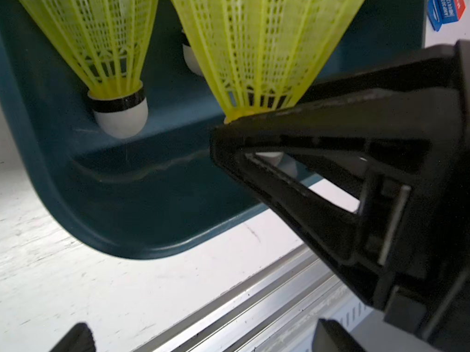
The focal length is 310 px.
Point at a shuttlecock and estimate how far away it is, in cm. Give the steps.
Position in the image: (264, 20)
Endpoints: (193, 47), (358, 8)
Apparent span = sqrt((358 - 193)^2 + (47 - 8)^2) = 170 px
True span ≈ 6.1 cm
Depth = focal length * true span / apparent span = 310 * 6.1 / 170 = 11.1 cm
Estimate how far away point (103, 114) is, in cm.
14.4
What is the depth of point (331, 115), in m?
0.097
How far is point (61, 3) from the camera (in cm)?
11.8
